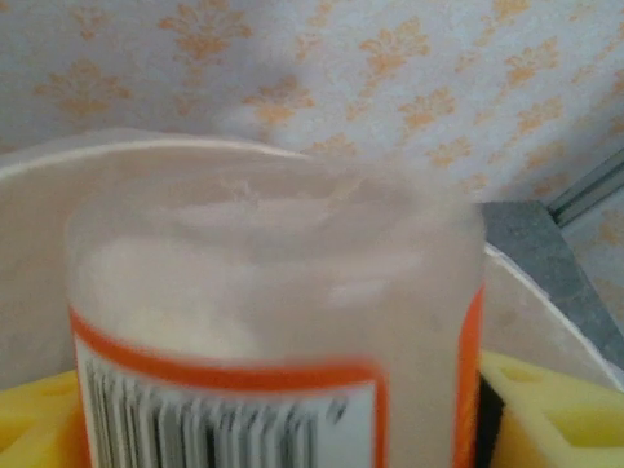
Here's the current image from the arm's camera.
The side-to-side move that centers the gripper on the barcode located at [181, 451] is 1cm to the left.
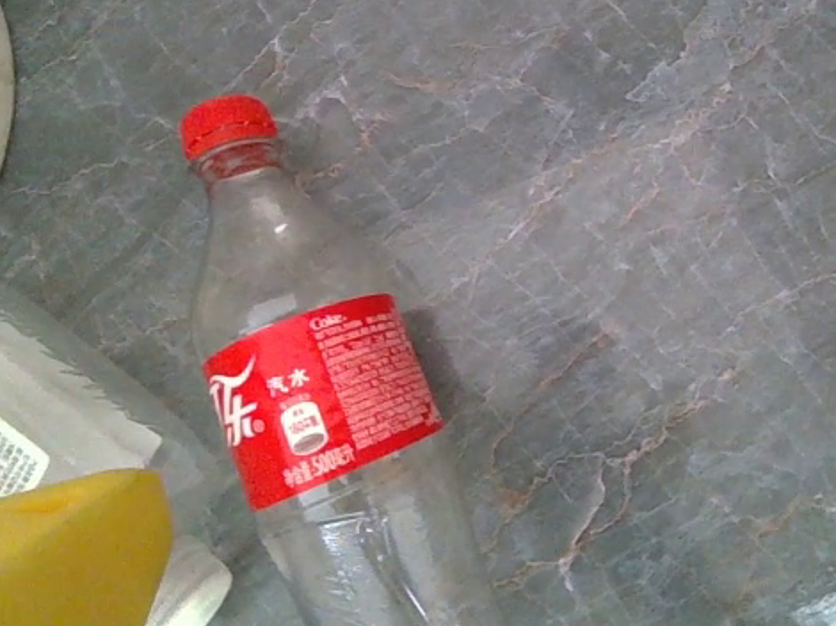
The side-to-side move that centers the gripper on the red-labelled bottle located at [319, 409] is 5cm to the left.
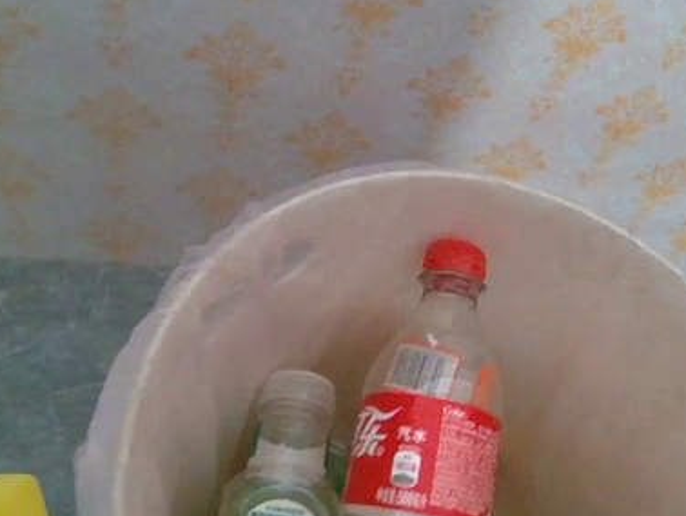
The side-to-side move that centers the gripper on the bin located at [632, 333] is 11cm to the right.
